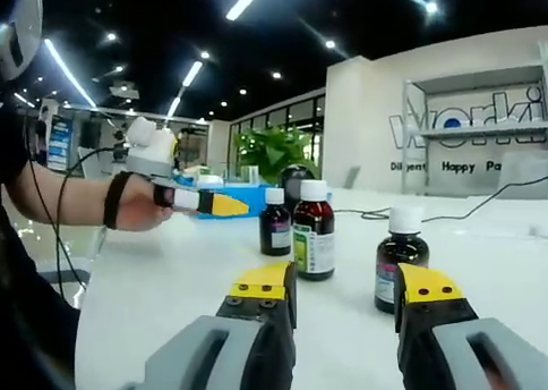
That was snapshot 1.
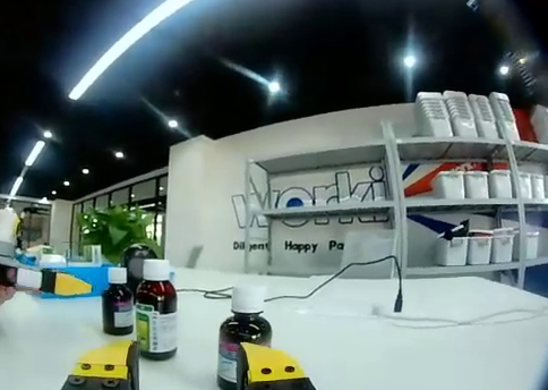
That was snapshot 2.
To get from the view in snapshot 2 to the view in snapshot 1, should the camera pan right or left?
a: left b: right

a

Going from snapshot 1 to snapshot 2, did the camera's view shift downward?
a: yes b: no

b

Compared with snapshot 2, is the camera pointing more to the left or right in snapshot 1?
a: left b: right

a

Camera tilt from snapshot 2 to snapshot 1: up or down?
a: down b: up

a

